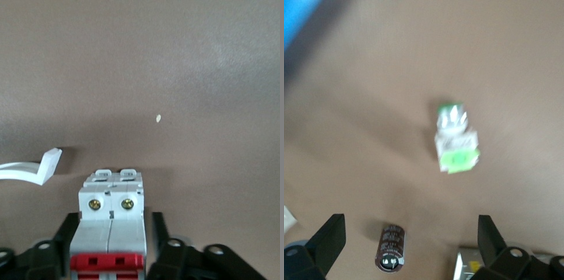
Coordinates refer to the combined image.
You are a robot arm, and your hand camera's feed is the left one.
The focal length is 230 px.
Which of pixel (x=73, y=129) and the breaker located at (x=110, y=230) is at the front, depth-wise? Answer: the breaker located at (x=110, y=230)
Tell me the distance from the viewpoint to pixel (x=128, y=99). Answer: 15.3 centimeters
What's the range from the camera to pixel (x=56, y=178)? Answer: 16.0 centimeters
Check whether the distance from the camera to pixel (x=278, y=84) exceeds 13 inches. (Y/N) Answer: N
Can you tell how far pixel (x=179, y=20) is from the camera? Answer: 14.6 centimeters
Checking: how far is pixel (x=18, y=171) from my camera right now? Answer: 13.5 centimeters
